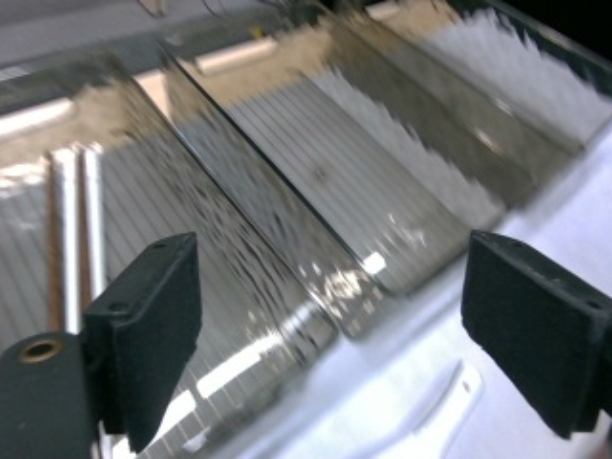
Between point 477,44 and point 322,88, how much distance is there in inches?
7.69

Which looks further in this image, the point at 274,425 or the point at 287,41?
the point at 287,41

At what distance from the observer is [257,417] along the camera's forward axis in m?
0.24

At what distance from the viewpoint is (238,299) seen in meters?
0.28

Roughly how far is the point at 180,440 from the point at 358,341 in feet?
0.41

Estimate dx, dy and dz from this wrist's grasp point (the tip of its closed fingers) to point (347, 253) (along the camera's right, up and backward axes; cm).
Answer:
(1.5, -0.5, -11.5)

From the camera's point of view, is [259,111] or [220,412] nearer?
[220,412]

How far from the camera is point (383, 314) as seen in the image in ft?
0.80

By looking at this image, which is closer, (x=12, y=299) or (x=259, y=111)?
(x=12, y=299)

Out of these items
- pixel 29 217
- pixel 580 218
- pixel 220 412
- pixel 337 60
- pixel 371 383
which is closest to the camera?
pixel 220 412

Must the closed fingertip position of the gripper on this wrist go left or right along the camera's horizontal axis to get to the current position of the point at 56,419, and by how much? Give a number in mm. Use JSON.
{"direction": "left", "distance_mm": 38}

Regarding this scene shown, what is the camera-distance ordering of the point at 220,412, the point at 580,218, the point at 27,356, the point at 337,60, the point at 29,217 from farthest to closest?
the point at 337,60
the point at 580,218
the point at 29,217
the point at 220,412
the point at 27,356

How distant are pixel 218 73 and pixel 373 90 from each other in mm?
146

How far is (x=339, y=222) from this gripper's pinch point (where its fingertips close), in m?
0.22

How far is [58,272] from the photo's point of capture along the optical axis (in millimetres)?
268

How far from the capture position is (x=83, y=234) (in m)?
0.29

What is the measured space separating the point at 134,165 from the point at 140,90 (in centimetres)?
7.3

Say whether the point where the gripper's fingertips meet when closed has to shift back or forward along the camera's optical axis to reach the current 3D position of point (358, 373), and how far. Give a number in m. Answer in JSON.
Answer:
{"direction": "forward", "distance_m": 0.153}

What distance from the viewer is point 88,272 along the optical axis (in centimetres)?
27.1

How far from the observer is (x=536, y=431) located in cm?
26.5

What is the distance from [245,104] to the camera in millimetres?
391

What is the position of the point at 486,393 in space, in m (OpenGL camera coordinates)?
(0.119, -0.108, -0.274)

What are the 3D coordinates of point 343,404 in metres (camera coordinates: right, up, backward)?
(0.023, -0.107, -0.254)

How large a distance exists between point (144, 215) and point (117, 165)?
5.5 cm

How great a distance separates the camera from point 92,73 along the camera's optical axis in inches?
11.64

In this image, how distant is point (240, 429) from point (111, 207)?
0.605 feet

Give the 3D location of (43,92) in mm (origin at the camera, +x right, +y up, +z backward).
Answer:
(-183, 95, -284)
